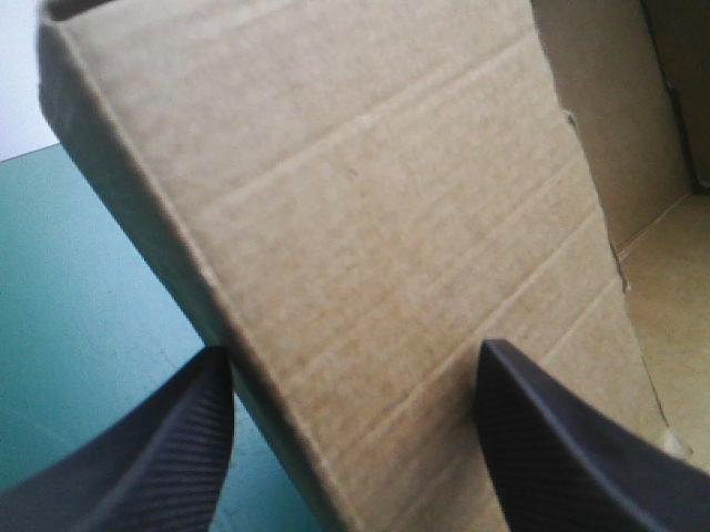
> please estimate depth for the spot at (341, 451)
Its depth is about 107 mm.
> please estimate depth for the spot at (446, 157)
Its depth is about 125 mm.
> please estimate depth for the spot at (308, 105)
Its depth is about 104 mm.
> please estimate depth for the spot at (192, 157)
Its depth is about 90 mm.
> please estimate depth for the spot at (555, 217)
Its depth is about 149 mm.
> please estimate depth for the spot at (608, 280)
Its depth is about 164 mm.
